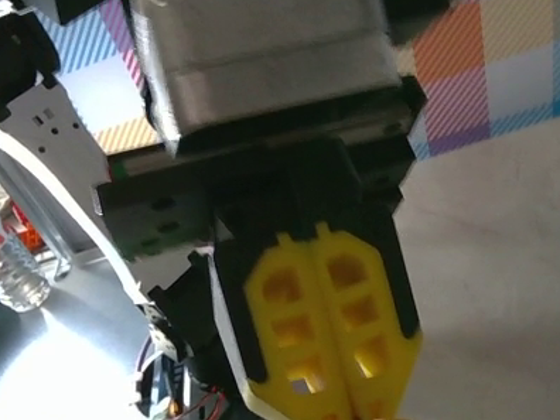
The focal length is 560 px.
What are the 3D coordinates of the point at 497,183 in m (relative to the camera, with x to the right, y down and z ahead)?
(0.258, -0.031, 0.679)

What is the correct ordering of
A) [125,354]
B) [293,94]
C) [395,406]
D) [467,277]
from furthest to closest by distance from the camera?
[125,354] > [467,277] > [395,406] > [293,94]

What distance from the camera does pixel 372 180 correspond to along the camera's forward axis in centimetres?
18.8

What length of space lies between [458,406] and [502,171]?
1.070 feet

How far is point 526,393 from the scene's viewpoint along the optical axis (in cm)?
46.6

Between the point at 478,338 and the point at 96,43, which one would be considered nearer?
the point at 478,338

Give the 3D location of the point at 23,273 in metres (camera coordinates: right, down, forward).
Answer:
(-0.353, 0.087, 0.741)

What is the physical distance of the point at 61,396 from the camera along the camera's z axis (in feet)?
2.031

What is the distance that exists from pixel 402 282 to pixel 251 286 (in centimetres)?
4.2

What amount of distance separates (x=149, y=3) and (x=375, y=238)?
8.7 cm

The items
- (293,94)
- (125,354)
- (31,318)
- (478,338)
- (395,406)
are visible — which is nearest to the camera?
(293,94)

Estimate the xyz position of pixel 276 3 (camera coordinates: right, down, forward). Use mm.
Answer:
(-1, -34, 95)

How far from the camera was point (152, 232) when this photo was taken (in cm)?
15.8

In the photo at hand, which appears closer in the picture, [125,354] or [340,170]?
[340,170]

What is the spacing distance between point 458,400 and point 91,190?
1.183ft

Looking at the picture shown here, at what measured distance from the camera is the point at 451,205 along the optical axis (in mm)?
674

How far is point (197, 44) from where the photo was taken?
93mm

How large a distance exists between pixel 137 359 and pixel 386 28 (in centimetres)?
59.6

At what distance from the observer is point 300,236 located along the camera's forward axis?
0.488 ft

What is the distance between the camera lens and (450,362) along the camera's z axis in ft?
1.670

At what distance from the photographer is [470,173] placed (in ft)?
2.320

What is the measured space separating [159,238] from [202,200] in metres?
0.021

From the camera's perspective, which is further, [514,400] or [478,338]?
[478,338]
